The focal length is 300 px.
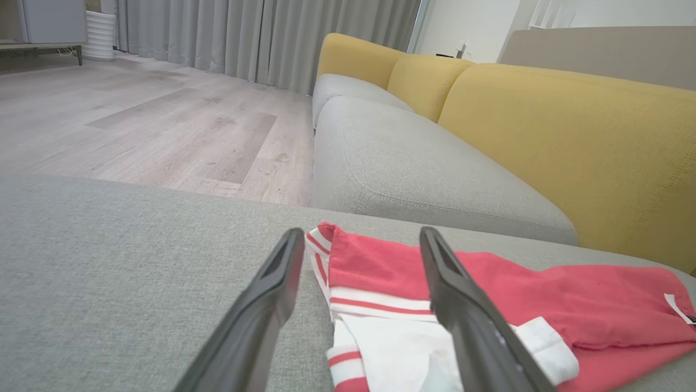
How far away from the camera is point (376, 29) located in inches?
127.68

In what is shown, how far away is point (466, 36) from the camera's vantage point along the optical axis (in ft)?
6.787

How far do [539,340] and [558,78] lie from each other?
99.2cm

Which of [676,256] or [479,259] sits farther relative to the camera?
[676,256]

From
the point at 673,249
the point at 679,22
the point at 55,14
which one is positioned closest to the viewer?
the point at 673,249

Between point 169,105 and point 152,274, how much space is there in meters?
1.974

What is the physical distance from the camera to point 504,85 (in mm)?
1094

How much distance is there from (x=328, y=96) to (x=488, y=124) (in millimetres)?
831

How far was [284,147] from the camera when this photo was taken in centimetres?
162.7

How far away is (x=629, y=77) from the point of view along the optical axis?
3.043 ft

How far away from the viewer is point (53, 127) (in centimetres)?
118.0

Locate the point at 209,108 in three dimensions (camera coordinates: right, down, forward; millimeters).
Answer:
(-902, -568, 1969)

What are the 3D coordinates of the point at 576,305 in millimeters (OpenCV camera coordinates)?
(185, 89, 223)

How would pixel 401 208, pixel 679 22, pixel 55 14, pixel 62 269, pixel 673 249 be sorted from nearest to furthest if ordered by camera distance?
pixel 62 269
pixel 401 208
pixel 673 249
pixel 679 22
pixel 55 14

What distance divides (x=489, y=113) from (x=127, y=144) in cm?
144.3

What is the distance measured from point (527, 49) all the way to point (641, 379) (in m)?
1.675

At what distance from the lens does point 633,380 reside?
183 millimetres

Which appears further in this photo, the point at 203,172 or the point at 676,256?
the point at 203,172

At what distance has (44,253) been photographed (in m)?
0.191

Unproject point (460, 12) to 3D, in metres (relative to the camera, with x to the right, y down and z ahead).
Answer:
(0.842, -1.374, 2.218)

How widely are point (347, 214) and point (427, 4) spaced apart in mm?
3375

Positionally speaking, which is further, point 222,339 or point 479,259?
point 479,259

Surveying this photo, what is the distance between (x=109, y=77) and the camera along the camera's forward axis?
80.52 inches
